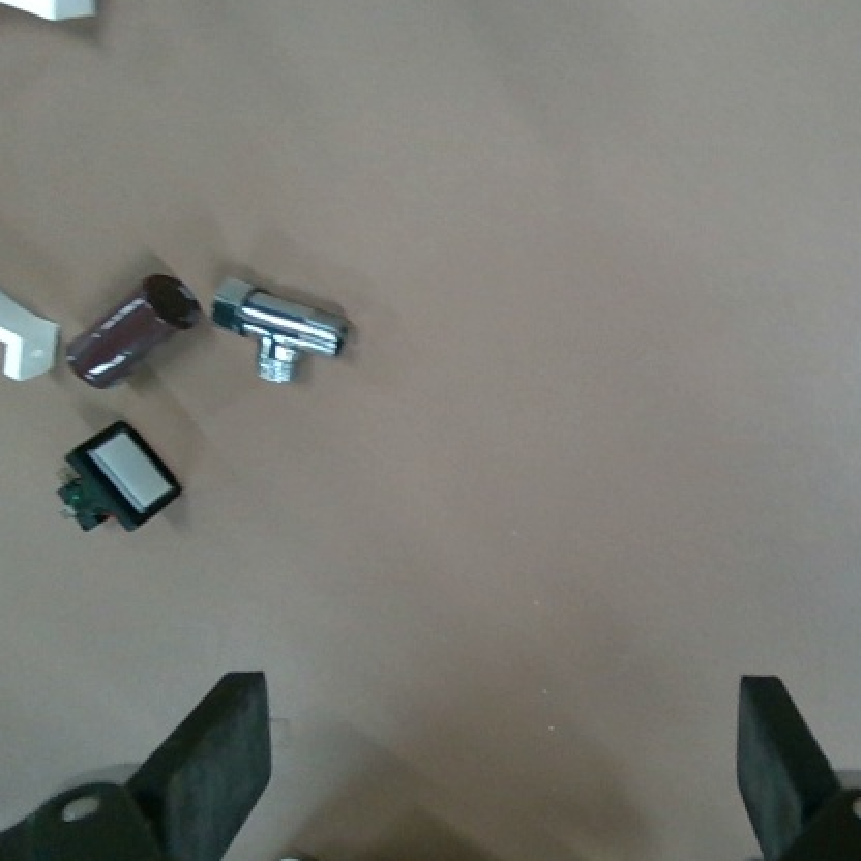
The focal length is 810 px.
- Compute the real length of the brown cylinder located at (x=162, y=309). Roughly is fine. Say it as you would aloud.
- Seven centimetres
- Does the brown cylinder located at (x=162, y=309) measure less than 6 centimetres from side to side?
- Yes
